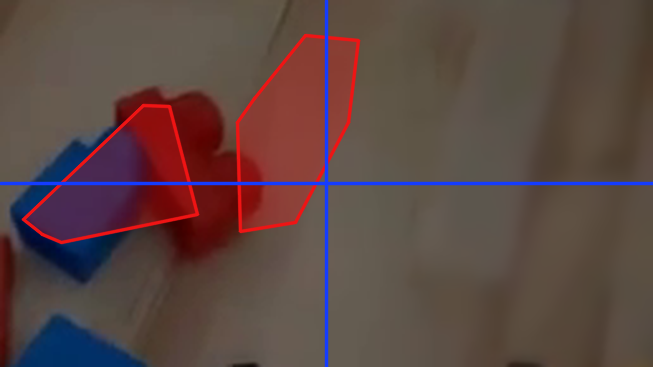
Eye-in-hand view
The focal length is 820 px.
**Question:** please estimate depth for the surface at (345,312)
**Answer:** 34 cm.

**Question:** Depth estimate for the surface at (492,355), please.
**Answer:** 34 cm.

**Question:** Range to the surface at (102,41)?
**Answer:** 38 cm.

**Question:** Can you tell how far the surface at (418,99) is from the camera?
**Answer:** 40 cm.

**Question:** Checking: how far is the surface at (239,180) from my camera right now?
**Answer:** 33 cm.

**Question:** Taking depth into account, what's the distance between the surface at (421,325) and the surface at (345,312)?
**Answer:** 3 cm.

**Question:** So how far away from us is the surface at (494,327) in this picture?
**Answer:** 35 cm.

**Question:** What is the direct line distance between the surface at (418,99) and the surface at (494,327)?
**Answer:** 12 cm.

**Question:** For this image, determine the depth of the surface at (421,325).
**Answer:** 34 cm.

